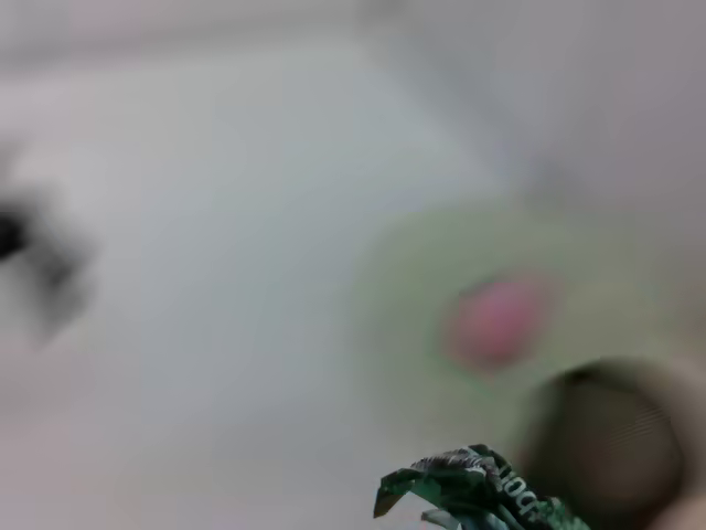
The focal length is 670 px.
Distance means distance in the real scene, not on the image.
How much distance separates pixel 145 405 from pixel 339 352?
13.3 cm

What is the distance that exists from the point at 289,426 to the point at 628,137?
345 mm

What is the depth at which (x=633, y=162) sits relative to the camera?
534 millimetres

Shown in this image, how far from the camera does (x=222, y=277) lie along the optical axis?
1.714ft

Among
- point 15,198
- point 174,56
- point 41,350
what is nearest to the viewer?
point 41,350

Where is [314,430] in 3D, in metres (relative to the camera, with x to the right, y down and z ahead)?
(-0.029, 0.103, 0.423)

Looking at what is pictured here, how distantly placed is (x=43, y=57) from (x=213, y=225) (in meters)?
0.365

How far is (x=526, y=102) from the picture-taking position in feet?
2.078

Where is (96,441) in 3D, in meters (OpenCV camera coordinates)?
(-0.160, 0.106, 0.409)

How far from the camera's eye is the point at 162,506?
0.381 meters

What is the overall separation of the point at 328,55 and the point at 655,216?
1.469 feet

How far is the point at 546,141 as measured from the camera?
24.42 inches

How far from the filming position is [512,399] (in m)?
0.452

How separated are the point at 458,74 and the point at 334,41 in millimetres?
197

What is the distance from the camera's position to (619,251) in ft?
1.865

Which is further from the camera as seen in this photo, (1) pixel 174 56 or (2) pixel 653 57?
(1) pixel 174 56

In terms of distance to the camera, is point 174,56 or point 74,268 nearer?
point 74,268

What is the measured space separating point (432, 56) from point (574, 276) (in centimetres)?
35.4

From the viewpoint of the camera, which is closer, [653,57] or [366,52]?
[653,57]

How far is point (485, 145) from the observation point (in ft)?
2.280

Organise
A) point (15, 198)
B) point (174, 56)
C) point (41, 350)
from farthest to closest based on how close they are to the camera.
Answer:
point (174, 56) > point (15, 198) > point (41, 350)

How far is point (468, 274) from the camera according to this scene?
0.542m

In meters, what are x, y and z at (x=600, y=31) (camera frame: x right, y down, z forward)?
(0.191, -0.187, 0.535)
